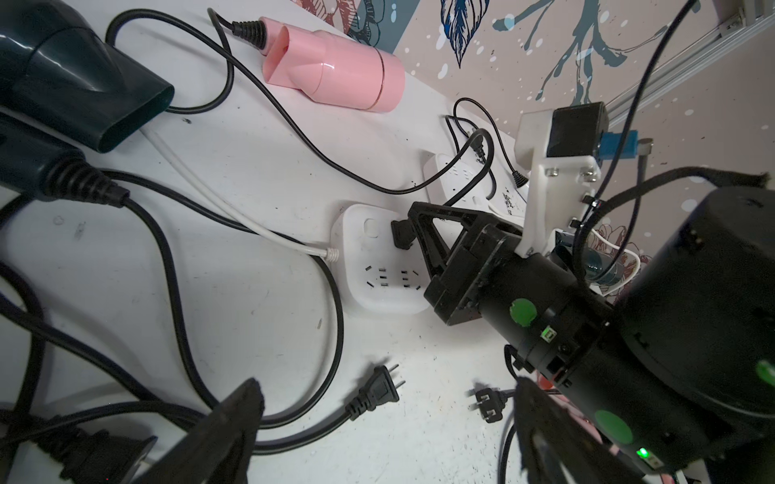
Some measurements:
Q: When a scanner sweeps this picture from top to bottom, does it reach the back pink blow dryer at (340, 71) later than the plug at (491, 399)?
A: no
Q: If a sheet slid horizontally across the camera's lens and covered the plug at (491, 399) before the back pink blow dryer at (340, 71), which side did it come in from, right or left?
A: right
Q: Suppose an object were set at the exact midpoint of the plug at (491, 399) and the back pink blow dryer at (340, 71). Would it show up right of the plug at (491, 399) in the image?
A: no
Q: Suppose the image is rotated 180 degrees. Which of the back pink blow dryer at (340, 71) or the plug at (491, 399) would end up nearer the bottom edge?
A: the back pink blow dryer
